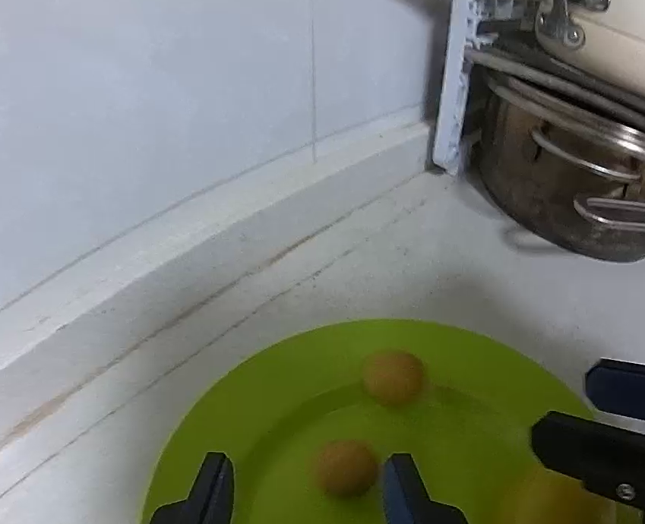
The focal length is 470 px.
1. For this image, determine the depth of the surface at (97, 250).
[A] 13 cm
[B] 7 cm
[C] 4 cm
[D] 23 cm
D
2. dist the surface at (189, 77) to the surface at (432, 201)?
[A] 13 cm
[B] 23 cm
B
3. what's the real distance the surface at (185, 317) to the surface at (97, 250)
[A] 3 cm
[B] 5 cm
[C] 7 cm
[D] 11 cm
C
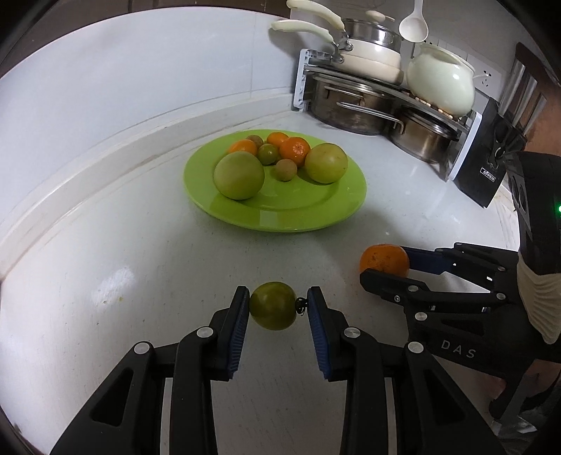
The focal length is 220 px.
4. For this image, determine the depth of the surface at (213, 207).
[A] 10 cm
[B] 27 cm
[C] 14 cm
[D] 19 cm
D
5. dist the surface at (213, 207) to the surface at (247, 76)?
[A] 33 cm
[B] 17 cm
A
6. what's the real distance the surface at (187, 391) to the surface at (139, 352)
Roughly is fine.
3 cm
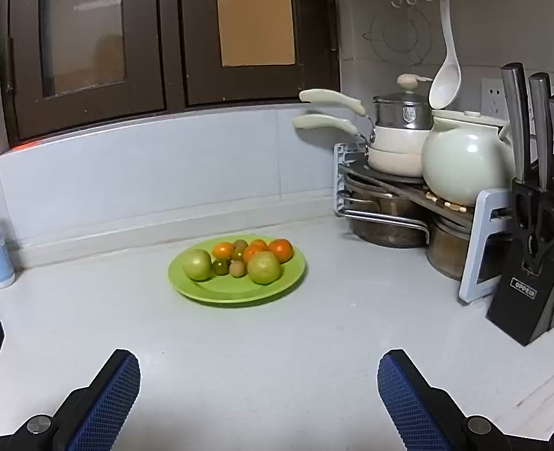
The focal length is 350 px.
7. For this image, determine the depth of the surface at (271, 268).
[A] 30 cm
[B] 50 cm
B
8. dist the surface at (326, 327) to the surface at (447, 262)?
[A] 6 cm
[B] 3 cm
[C] 13 cm
[D] 25 cm
D
9. what's the real distance the surface at (271, 268) to the surface at (40, 246)
[A] 50 cm
[B] 103 cm
A
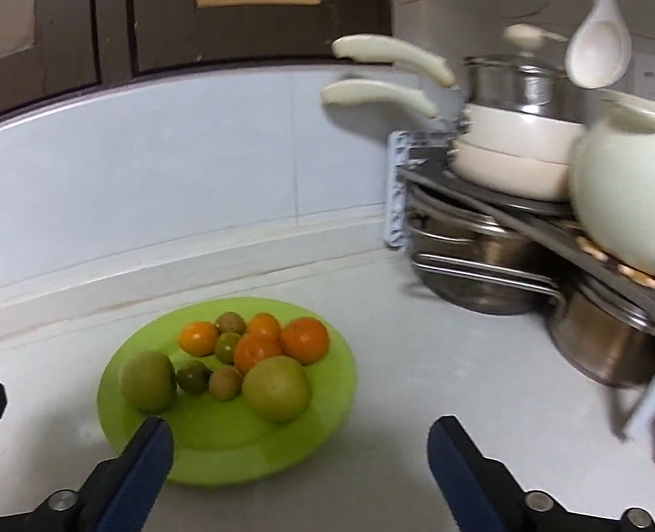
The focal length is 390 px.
10. For this image, determine the depth of the surface at (519, 114).
[A] 34 cm
[B] 254 cm
[C] 66 cm
[D] 130 cm
A
11. dist the surface at (443, 366) to the surface at (461, 479)?
[A] 17 cm
[B] 27 cm
B
12. what's the real distance the surface at (215, 453) to the surface at (102, 156)
[A] 33 cm
[B] 52 cm
A
